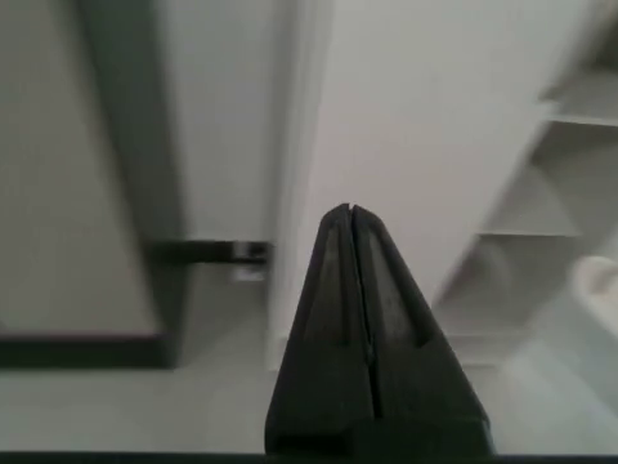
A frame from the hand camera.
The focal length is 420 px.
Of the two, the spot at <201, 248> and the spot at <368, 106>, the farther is the spot at <201, 248>.
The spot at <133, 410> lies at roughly 30.0 inches from the camera.
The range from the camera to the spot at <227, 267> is 38.6 inches.
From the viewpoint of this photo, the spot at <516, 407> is 33.5 inches away.
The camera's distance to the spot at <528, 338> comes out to 30.7 inches.
